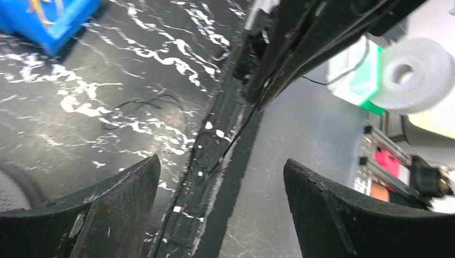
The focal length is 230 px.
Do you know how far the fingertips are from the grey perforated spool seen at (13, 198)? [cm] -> Roughly 25.8 centimeters.
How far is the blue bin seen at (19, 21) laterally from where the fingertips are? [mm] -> 236 millimeters left.
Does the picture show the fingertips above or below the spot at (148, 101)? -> Below.
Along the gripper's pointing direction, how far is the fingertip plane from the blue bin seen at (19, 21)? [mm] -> Roughly 188 millimeters.
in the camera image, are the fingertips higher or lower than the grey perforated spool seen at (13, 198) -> Higher.
